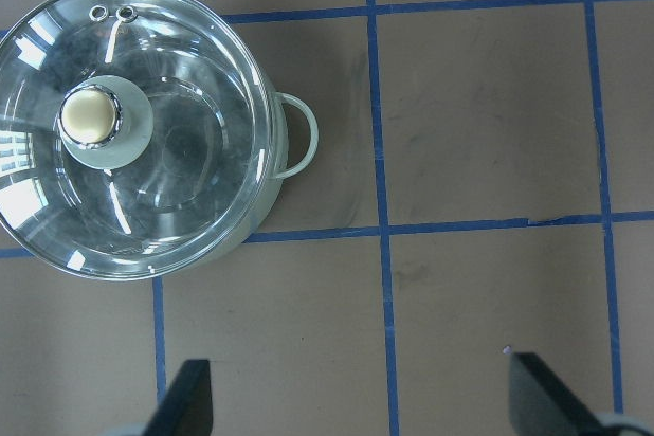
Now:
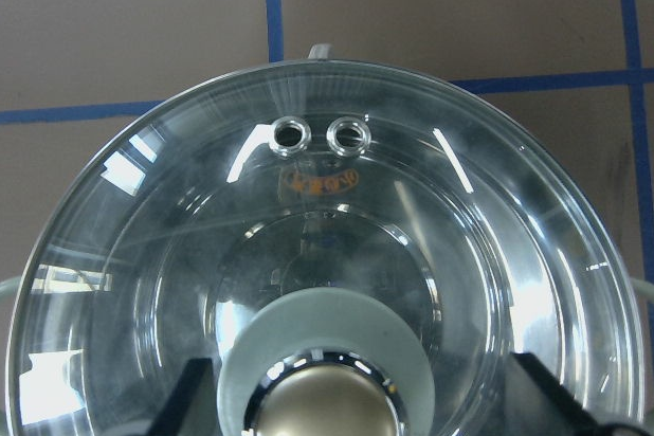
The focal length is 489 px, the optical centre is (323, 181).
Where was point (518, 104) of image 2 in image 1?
[297, 27]
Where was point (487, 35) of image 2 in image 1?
out of view
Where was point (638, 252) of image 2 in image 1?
[369, 118]
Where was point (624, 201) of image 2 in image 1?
[361, 87]
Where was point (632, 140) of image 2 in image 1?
[367, 49]
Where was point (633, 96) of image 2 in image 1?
[369, 23]
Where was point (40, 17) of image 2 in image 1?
out of view
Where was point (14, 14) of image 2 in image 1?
out of view
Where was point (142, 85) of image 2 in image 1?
hidden
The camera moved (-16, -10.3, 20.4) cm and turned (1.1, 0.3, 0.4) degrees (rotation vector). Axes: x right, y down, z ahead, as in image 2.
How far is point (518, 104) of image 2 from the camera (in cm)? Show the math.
Match in image 1: (297, 27)
Lens distortion: small
Without the rotation = (297, 27) rotated by (-1.1, -0.3, -0.4) degrees = (294, 37)
Parallax in x = 294 - 518 = -224 px
Pixels from centre = 294 - 323 = -29 px
Depth = (focal length * move right - pixels from centre * move ahead) / parallax = (489 * (-16) - (-29) * 20.4) / (-224) = (-7824 - (-591.6)) / (-224) = -7232.4 / (-224) = 32.3 cm
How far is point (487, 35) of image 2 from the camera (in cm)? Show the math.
Match in image 1: out of view, so can't triangulate
Depth by eye ~ 32.6 cm
